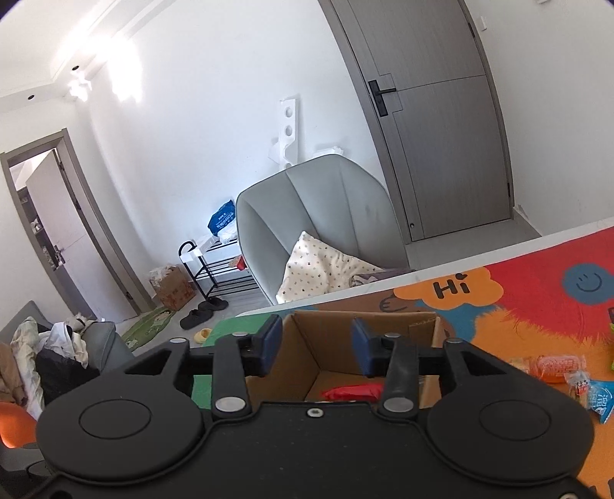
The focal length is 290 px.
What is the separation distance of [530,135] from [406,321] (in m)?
1.550

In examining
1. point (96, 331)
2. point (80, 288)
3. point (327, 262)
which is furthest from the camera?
point (80, 288)

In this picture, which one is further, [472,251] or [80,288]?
[80,288]

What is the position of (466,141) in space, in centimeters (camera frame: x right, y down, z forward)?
(95.8, -71.2, 153.5)

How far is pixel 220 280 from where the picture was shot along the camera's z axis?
240.5 centimetres

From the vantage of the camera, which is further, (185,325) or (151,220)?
(151,220)

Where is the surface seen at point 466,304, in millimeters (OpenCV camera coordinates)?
(205, 69, 348)

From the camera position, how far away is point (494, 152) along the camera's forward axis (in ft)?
4.992

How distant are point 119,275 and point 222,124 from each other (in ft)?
5.846

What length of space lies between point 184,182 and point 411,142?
1674 mm

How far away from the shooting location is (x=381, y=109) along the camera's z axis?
60.89 inches

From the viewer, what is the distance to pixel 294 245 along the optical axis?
83.3cm

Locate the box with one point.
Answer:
(345, 346)

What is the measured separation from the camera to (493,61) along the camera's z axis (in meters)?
1.153

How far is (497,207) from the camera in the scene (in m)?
1.697

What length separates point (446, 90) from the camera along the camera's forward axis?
4.605ft

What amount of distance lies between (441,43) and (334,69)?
2.285 ft

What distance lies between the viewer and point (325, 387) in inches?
12.22

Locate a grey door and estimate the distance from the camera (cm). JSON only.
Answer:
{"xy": [434, 115], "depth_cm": 150.1}
